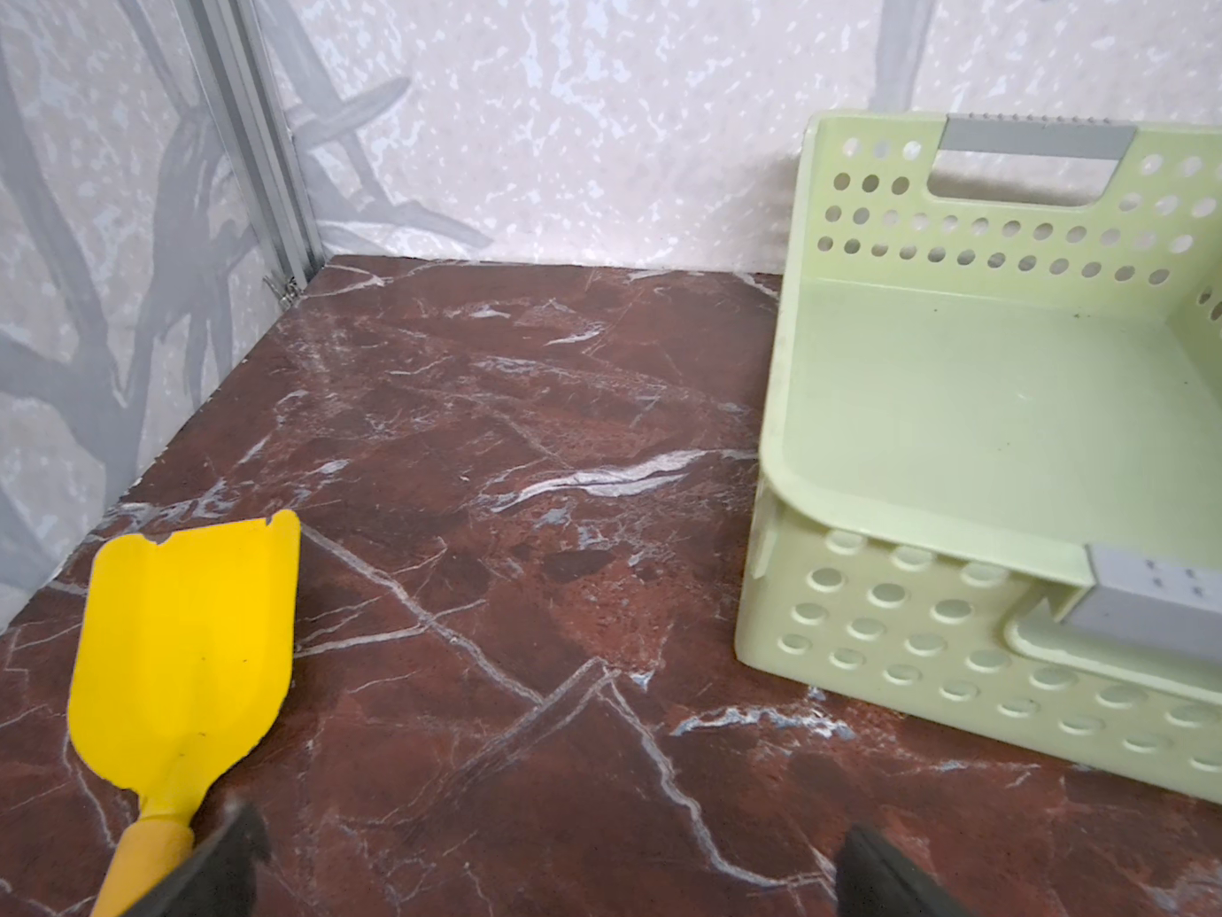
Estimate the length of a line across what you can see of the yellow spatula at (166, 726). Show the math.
Actual size ≈ 6.0 cm
Opposite edges: (69, 719), (264, 733)
Size in the image = sqrt((264 - 69)^2 + (733 - 719)^2) = 196 px
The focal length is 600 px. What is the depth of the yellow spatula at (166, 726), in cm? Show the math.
Distance from the camera = focal length * actual size / size in the image = 600 * 6.0 / 196 = 18.4 cm
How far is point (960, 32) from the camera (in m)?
0.317
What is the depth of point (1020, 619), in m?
0.136
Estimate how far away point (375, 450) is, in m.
0.282
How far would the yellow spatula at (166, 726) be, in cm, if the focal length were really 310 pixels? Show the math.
Distance from the camera = focal length * actual size / size in the image = 310 * 6.0 / 196 = 9.5 cm
